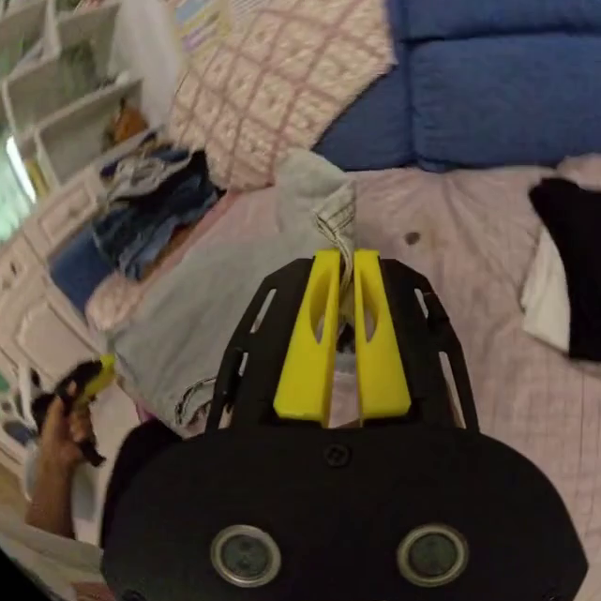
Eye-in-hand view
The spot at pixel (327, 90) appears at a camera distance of 0.935 meters.
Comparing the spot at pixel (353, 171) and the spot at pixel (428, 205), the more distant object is the spot at pixel (353, 171).
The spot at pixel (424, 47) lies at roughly 0.684 meters from the camera.
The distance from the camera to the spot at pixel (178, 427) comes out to 0.618 meters.
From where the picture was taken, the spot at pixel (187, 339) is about 0.833 meters away.
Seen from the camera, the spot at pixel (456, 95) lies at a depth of 0.676 meters.
